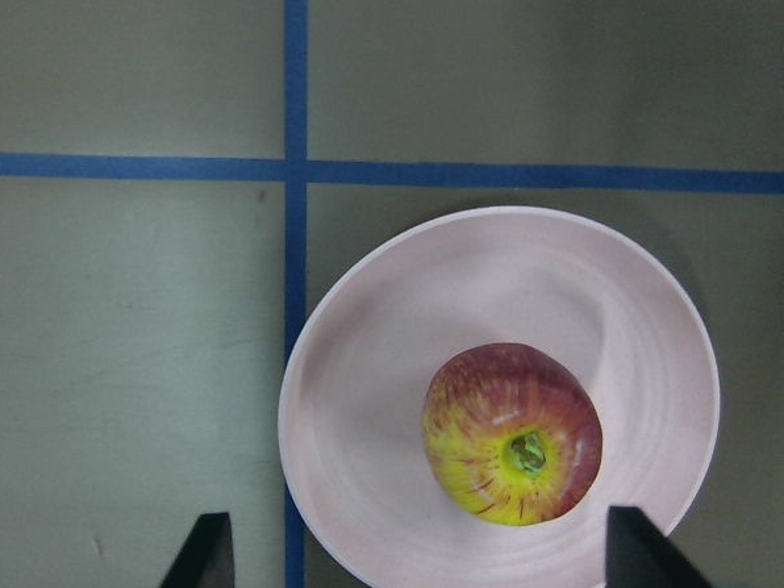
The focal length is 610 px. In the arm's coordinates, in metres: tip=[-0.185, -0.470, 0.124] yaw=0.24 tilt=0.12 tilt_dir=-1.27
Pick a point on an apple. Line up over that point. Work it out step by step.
Apple: at (511, 422)
Where the gripper would land: (390, 362)
Error right in the picture ≈ 0.042 m
Error up in the picture ≈ -0.001 m
Picture right, in the arm's axes = (cos(yaw), sin(yaw)) = (cos(0.24), sin(0.24)) = (0.971, 0.238)
Picture up, in the arm's axes = (-sin(yaw), cos(yaw)) = (-0.238, 0.971)
Move = error right × picture right + error up × picture up = 0.042 × (0.971, 0.238) + (-0.001) × (-0.238, 0.971) = (0.041, 0.009) m
Goal = tip + move = (-0.185, -0.470) + (0.041, 0.009) = (-0.144, -0.461) m
Length of the move = √(0.041² + 0.009²) = 0.042 m
Already lined up (within 0.02 m)? 0.042 ≥ 0.02, so no
